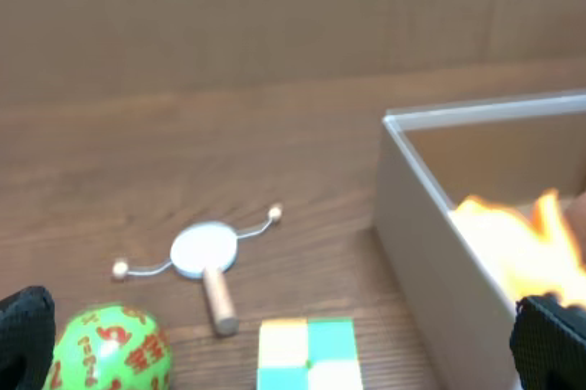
In a horizontally flipped print of this photo, which half, right or left, should you tell a friend to check for the green ball?
Answer:
right
If I want to set a napkin beside the green ball on the side facing the puzzle cube at [308, 373], which side of the green ball is that in the image, right or left?
Answer:
right
